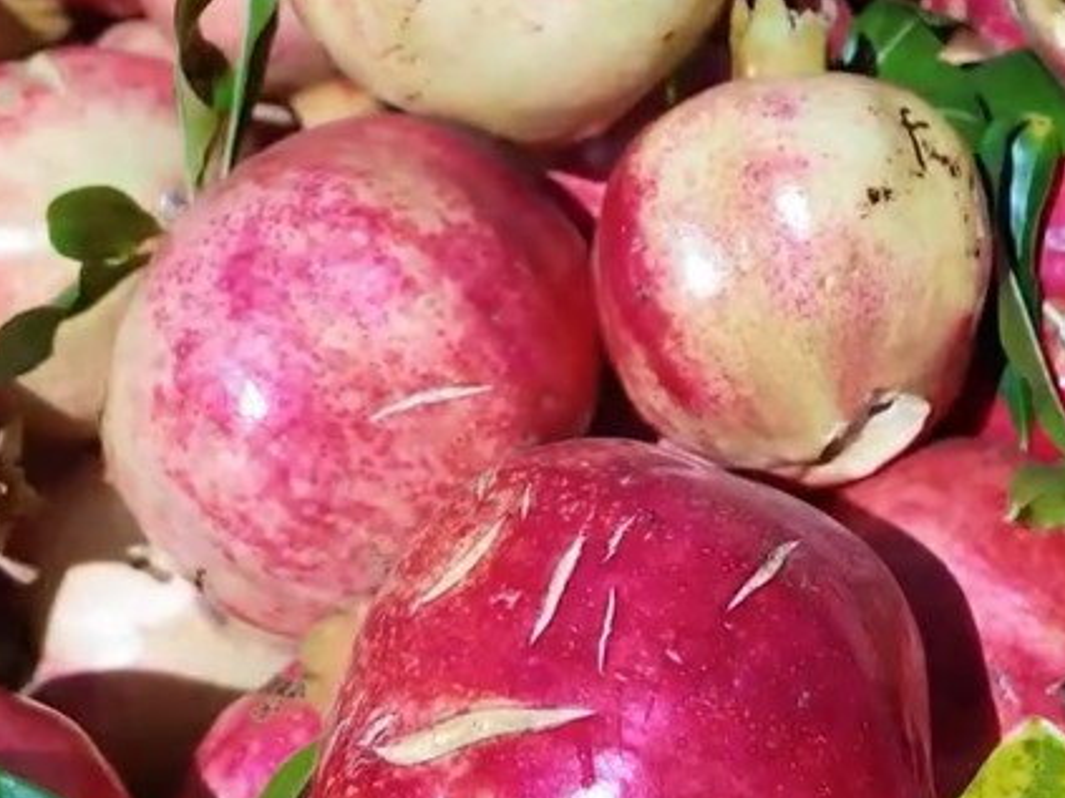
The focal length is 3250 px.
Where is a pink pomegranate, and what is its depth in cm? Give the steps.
Pixel: (341, 361)
Edge pixels: (159, 547), (522, 169)
Size in the image = sqrt((522 - 159)^2 + (547 - 169)^2) = 524 px
Real size ≈ 8.2 cm
Depth = focal length * real size / size in the image = 3250 * 8.2 / 524 = 50.9 cm
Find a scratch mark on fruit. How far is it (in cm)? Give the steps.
Pixel: (479, 731)
Edge pixels: (376, 753), (590, 706)
Size in the image = sqrt((590 - 376)^2 + (753 - 706)^2) = 219 px
Real size ≈ 3.0 cm
Depth = focal length * real size / size in the image = 3250 * 3.0 / 219 = 44.5 cm
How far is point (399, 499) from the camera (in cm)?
50.3
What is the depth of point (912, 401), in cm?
51.8
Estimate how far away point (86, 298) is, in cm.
55.3
